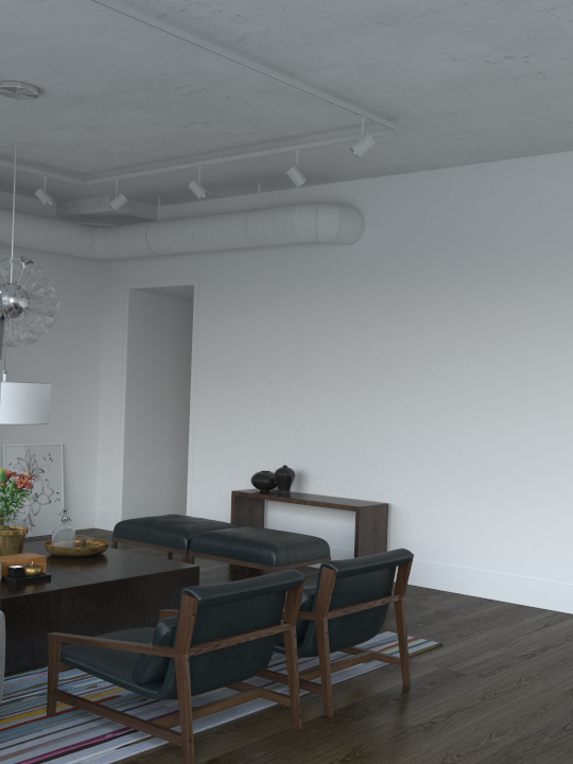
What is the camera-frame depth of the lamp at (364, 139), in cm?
567.5
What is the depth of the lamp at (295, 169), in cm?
651.5
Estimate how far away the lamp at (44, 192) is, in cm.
760.7
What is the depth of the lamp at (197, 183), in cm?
710.1
